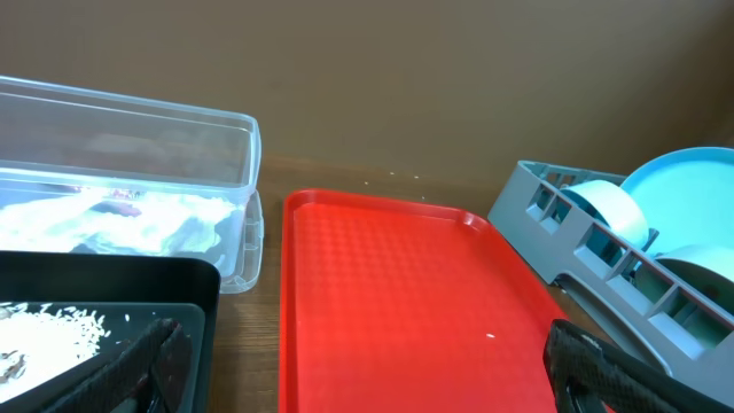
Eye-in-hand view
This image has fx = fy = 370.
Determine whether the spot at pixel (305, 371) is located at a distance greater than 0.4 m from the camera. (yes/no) No.
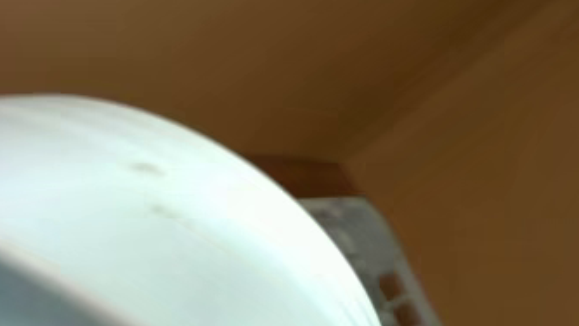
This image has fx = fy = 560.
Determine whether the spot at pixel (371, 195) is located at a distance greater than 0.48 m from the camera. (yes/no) Yes.
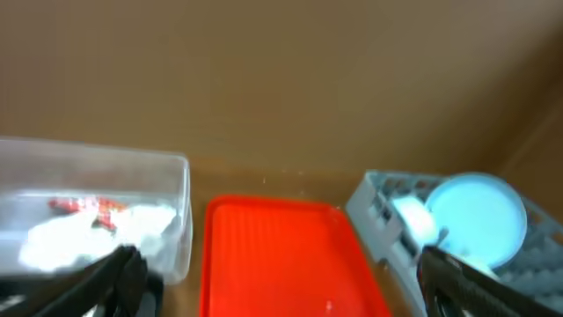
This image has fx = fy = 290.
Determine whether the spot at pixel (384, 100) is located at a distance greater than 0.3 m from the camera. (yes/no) Yes.
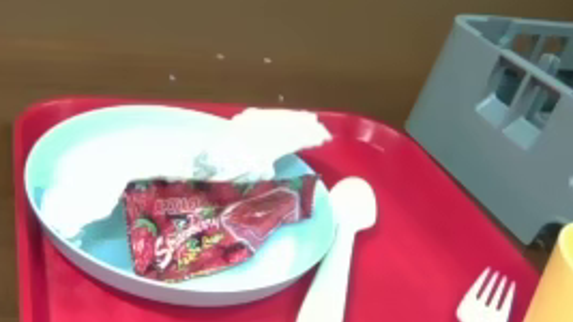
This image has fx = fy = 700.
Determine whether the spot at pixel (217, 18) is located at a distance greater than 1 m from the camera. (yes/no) No.
